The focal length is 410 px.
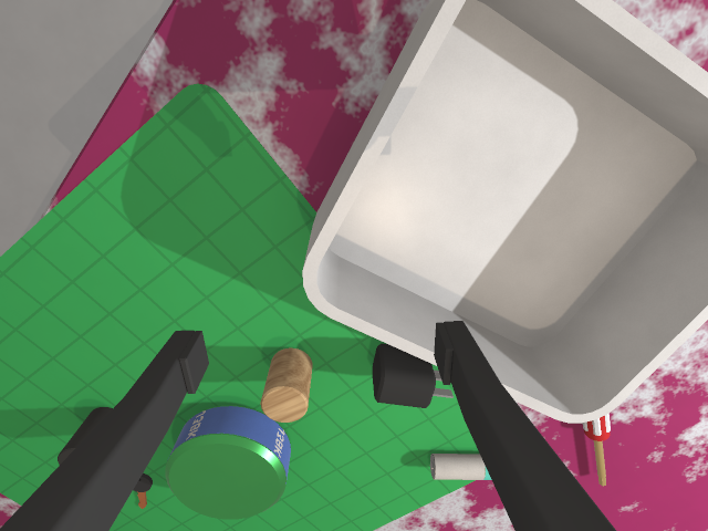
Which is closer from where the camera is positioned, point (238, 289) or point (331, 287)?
point (331, 287)

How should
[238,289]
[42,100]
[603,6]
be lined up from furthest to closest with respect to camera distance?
[42,100], [238,289], [603,6]

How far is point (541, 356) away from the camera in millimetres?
275

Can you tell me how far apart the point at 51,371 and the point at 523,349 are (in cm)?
32.8

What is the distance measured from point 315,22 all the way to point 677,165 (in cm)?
21.5

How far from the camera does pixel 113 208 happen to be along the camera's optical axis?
9.54 inches

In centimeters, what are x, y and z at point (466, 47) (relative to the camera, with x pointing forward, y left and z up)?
(20.8, -5.7, 11.0)

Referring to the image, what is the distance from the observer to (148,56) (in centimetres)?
21.0

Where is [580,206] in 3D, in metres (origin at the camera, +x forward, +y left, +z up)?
(0.244, -0.134, 0.035)

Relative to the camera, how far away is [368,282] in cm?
24.3

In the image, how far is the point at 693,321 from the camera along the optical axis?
0.204 metres

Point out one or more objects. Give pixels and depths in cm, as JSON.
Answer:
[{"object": "can", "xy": [229, 462], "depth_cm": 28.1}, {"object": "bin", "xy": [527, 200], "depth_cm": 24.2}, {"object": "cylinder", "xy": [288, 386], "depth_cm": 24.9}, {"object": "key", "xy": [143, 489], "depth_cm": 33.6}, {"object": "battery", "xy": [458, 467], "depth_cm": 31.5}, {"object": "charger", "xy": [404, 378], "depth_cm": 25.3}]

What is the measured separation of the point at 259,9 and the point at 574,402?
270 millimetres

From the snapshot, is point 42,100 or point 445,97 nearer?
point 445,97

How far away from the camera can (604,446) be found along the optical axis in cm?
33.1

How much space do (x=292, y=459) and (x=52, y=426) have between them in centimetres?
18.2

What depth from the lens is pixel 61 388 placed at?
29.6cm

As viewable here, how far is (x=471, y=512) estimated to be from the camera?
0.361m
